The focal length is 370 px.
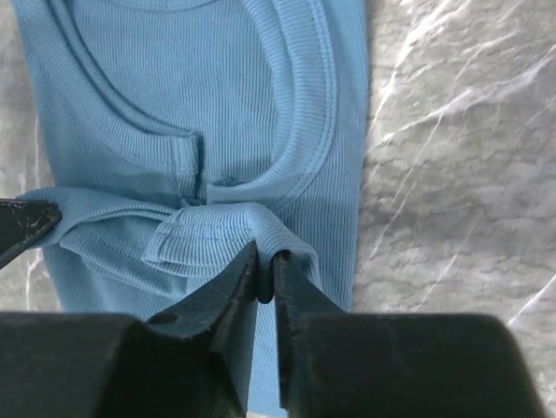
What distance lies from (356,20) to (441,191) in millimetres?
84

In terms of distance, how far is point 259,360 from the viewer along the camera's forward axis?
0.21m

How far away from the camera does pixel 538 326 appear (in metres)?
0.17

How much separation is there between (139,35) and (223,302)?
15.8 centimetres

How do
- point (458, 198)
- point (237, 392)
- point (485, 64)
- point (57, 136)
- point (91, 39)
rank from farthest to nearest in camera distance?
point (57, 136) → point (91, 39) → point (458, 198) → point (485, 64) → point (237, 392)

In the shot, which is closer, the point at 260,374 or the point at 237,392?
the point at 237,392

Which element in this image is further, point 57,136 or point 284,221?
point 57,136

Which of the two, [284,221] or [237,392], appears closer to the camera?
[237,392]

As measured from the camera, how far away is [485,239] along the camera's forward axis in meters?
0.17

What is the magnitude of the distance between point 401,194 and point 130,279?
0.505 ft

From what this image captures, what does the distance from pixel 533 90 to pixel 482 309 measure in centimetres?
10.4

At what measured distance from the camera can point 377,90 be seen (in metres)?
0.16

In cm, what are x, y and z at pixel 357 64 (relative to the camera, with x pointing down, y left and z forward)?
(-6.2, -3.4, 15.7)

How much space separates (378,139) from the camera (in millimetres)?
169

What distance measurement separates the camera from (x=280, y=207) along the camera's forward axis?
176mm

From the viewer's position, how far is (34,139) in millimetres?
233

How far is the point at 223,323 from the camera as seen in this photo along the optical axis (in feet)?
0.25

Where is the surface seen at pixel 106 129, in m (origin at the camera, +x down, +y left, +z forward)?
(-0.043, 0.093, 0.198)

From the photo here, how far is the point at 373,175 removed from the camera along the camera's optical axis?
175 millimetres

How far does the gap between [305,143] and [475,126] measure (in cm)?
7.3

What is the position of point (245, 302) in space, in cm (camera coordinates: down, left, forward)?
(2.7, 1.0, 10.8)

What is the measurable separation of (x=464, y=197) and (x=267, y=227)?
91 millimetres

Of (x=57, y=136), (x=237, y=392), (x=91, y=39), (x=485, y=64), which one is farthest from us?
(x=57, y=136)
